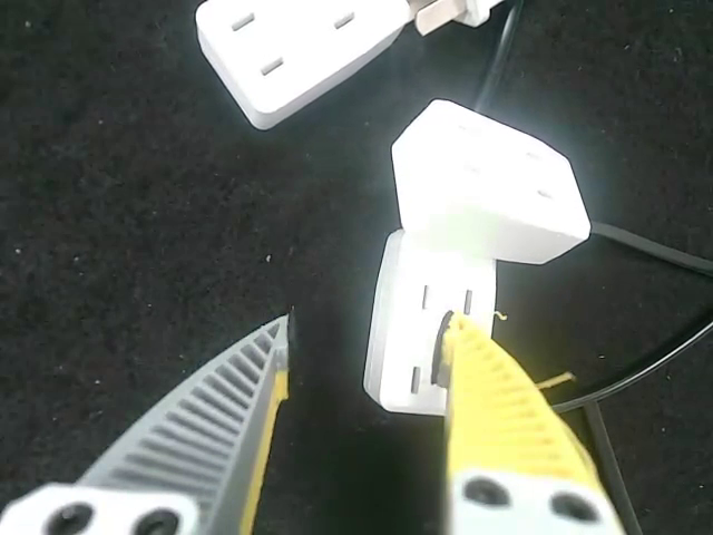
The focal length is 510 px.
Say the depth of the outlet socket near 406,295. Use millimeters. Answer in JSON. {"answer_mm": 133}
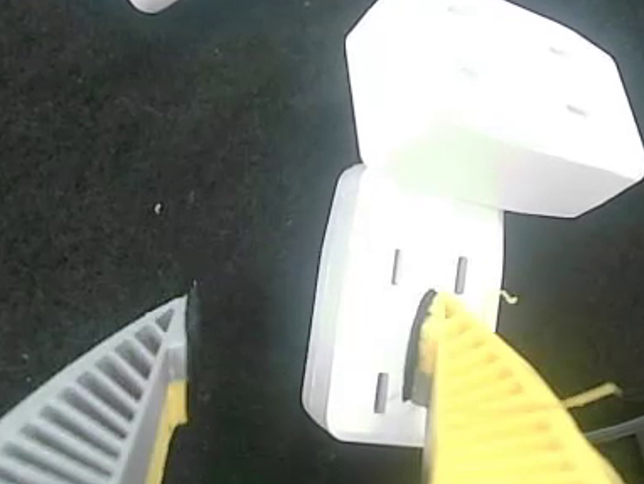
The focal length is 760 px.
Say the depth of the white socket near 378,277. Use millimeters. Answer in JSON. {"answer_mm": 134}
